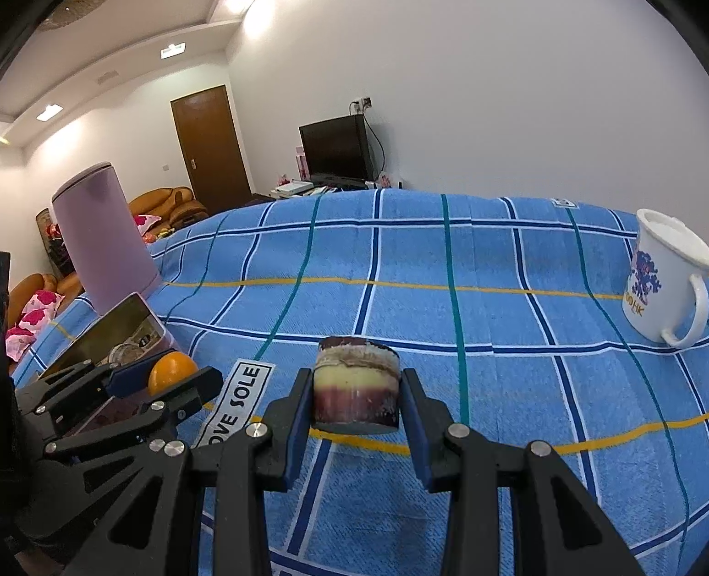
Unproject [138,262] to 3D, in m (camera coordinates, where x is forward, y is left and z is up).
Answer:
(0.337, 0.331, 0.044)

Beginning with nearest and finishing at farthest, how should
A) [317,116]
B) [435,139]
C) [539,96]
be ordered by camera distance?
[539,96] < [435,139] < [317,116]

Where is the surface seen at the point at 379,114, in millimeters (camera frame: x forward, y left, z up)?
(1490, -150, 1067)

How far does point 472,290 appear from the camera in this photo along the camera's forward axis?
0.24 meters

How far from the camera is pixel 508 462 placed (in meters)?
0.06

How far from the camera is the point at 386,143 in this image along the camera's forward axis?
5.169ft

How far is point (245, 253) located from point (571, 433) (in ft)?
1.21

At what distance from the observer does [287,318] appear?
0.25 metres

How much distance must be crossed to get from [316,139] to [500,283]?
79.32 inches

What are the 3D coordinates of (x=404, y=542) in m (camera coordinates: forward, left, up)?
(0.089, -0.024, -0.118)

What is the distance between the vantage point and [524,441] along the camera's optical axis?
4.69 inches

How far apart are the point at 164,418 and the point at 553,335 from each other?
0.26 m

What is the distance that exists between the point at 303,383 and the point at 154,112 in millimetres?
4646

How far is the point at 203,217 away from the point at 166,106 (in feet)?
6.64

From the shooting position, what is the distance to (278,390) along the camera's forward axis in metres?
0.18

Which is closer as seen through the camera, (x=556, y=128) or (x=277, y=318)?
(x=277, y=318)

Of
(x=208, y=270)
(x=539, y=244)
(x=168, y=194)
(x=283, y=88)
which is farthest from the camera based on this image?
(x=168, y=194)

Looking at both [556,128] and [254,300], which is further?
[556,128]

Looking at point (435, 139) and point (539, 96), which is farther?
point (435, 139)

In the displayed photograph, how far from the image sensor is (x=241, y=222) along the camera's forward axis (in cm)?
36.7

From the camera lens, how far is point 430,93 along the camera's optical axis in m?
1.15

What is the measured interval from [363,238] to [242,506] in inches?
11.13

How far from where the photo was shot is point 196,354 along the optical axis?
0.22m
